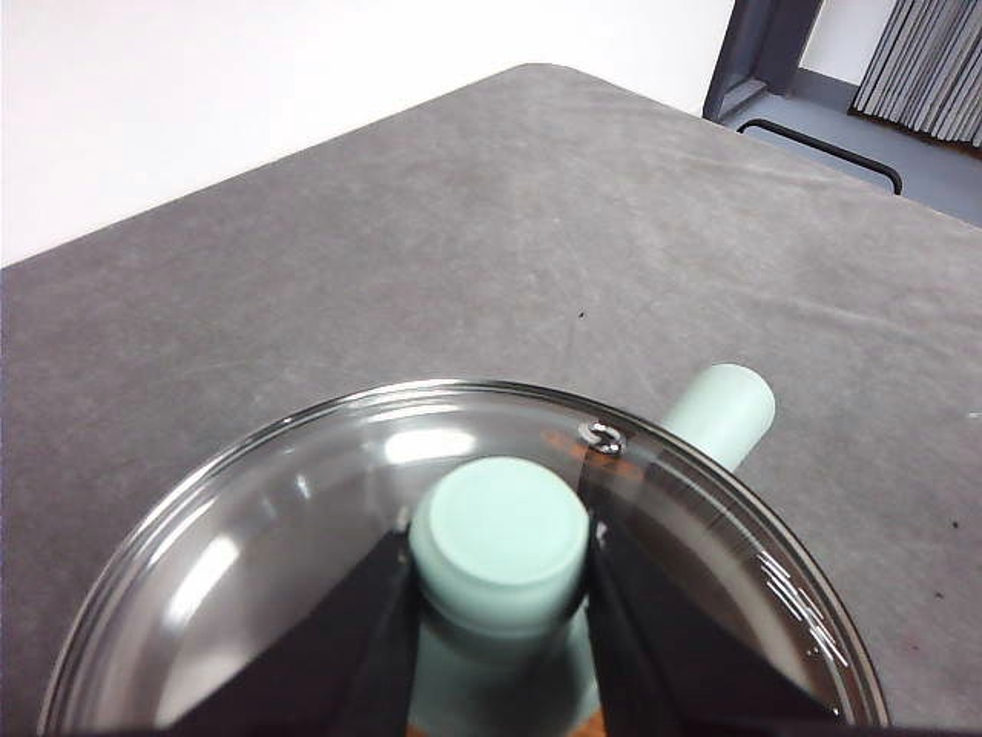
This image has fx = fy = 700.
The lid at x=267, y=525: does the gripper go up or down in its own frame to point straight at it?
Down

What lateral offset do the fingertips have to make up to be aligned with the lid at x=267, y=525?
Left: 5.8 cm

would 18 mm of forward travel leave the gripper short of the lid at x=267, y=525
Yep

